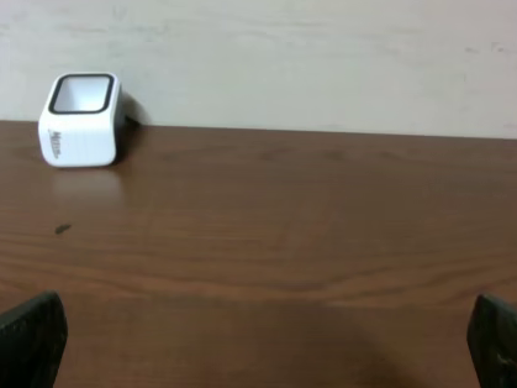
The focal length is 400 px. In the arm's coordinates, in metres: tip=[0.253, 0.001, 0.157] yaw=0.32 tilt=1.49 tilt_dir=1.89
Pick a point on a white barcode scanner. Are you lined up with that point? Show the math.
White barcode scanner: at (84, 119)
Where the gripper would land if it went straight down: below the picture
Error right in the picture ≈ -0.214 m
Error up in the picture ≈ 0.384 m
Picture right, in the arm's axes = (cos(yaw), sin(yaw)) = (cos(0.32), sin(0.32)) = (0.949, 0.315)
Picture up, in the arm's axes = (-sin(yaw), cos(yaw)) = (-0.315, 0.949)
Move = error right * picture right + error up * picture up = -0.214 * (0.949, 0.315) + 0.384 * (-0.315, 0.949) = (-0.324, 0.297) m
Goal = tip + move = (0.253, 0.001) + (-0.324, 0.297) = (-0.071, 0.298) m
Distance to move = sqrt((-0.324)^2 + 0.297^2) = 0.440 m
Lined up (within 0.02 m)? 0.440 >= 0.02, so no
